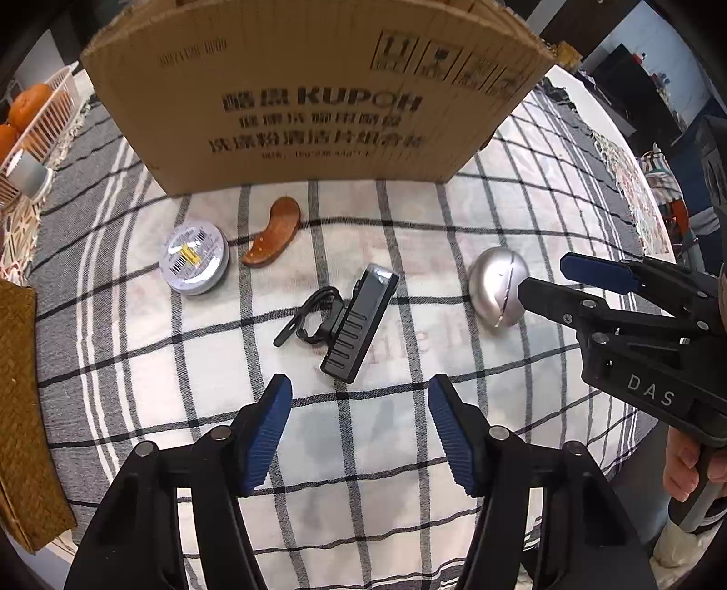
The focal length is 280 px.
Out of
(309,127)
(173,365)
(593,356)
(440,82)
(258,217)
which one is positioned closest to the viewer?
(593,356)

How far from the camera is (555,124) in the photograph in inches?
11.49

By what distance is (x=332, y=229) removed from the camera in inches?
7.53

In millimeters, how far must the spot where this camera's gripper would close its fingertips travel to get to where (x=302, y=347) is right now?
58

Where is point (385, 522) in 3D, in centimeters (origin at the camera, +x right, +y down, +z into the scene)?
(1.8, 15.8, 16.1)

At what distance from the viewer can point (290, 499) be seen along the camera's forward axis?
0.154m

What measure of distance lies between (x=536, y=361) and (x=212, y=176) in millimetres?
295

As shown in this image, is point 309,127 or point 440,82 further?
point 309,127

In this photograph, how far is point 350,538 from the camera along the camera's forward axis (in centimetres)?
15.5

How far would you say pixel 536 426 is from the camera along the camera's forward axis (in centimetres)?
19.5

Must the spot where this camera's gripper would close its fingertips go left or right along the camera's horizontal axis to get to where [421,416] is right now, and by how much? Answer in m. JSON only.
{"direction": "right", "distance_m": 0.043}

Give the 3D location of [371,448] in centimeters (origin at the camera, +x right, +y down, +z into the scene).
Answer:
(0.7, 9.4, 17.1)

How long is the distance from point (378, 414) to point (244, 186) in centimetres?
19.1

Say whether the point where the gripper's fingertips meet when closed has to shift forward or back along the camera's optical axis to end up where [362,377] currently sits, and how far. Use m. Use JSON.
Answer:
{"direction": "forward", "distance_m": 0.047}

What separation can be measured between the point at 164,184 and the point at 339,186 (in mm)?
135

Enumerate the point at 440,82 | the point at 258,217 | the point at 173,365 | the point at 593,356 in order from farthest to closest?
the point at 258,217
the point at 173,365
the point at 440,82
the point at 593,356

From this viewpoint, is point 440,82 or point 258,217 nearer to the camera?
point 440,82

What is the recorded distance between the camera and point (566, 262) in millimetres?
147

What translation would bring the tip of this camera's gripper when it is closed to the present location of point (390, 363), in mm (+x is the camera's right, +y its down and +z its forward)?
(21, 2, 52)

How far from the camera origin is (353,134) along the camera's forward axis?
144 millimetres

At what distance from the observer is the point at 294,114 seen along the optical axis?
120 millimetres

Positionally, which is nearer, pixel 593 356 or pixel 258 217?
pixel 593 356

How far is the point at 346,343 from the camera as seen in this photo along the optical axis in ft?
0.500

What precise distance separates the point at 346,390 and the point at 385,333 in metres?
0.046

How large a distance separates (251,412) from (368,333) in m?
0.086

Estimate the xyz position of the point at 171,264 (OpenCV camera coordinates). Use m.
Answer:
(-0.121, -0.029, 0.149)

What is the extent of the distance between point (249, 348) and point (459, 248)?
0.170m
